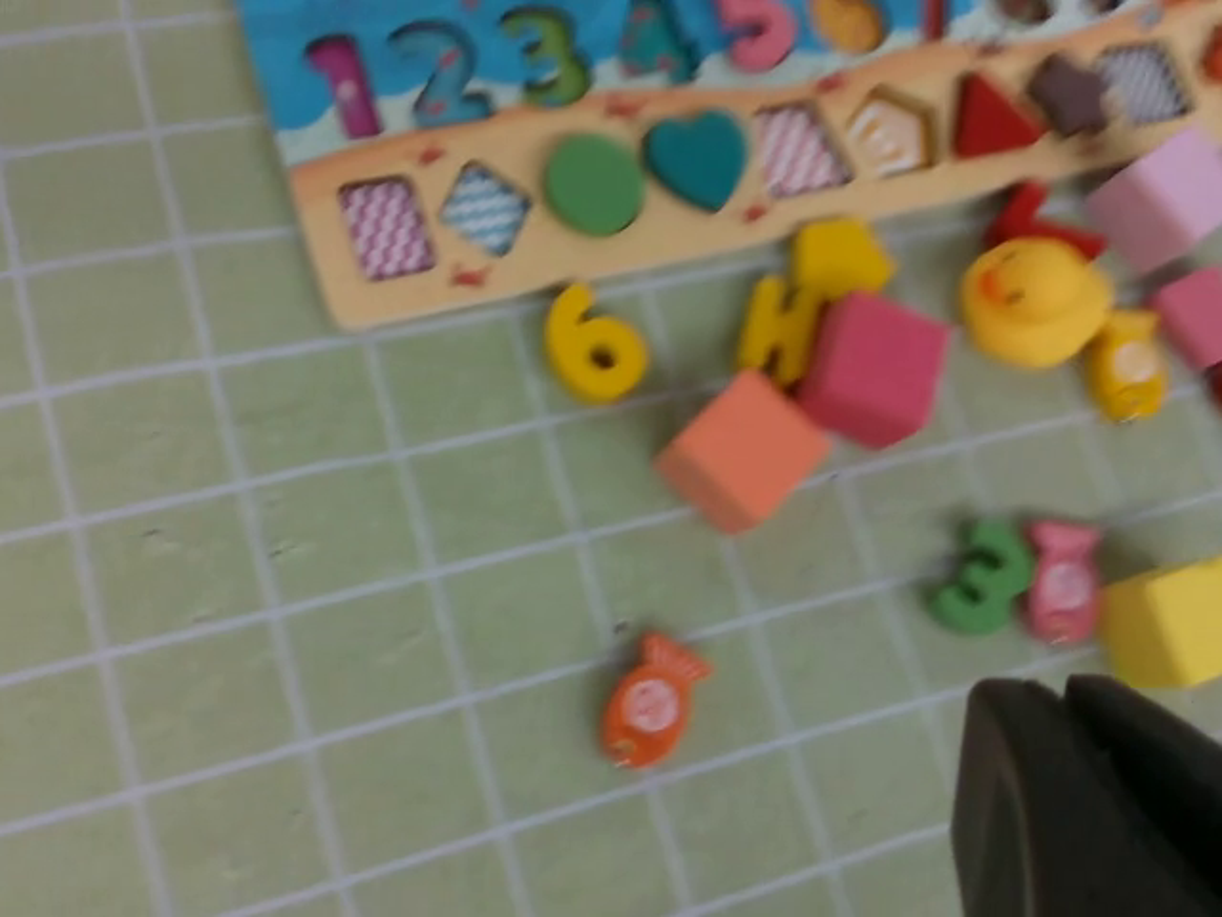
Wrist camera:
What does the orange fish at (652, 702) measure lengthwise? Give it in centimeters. 4 centimeters
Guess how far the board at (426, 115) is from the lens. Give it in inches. 16 inches
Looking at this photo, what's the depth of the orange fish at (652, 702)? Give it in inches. 14 inches
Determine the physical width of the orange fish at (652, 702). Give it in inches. 1 inch
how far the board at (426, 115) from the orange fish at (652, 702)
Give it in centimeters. 21 centimeters
